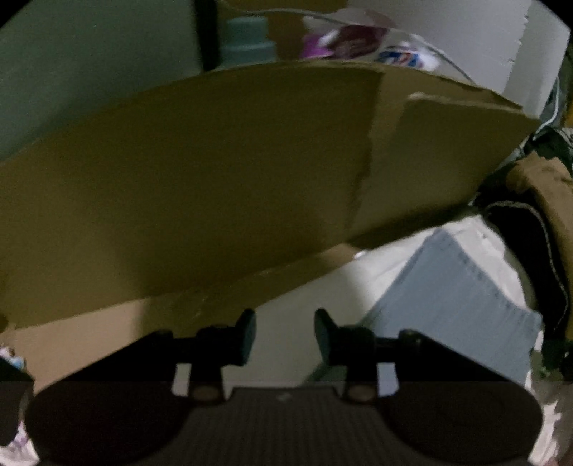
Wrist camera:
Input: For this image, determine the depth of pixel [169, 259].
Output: About 24.3 cm.
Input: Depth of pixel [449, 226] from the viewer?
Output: About 31.1 cm.
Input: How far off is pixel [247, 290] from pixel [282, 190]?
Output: About 13.1 cm.
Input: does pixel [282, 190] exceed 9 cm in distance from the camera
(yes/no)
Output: Yes.
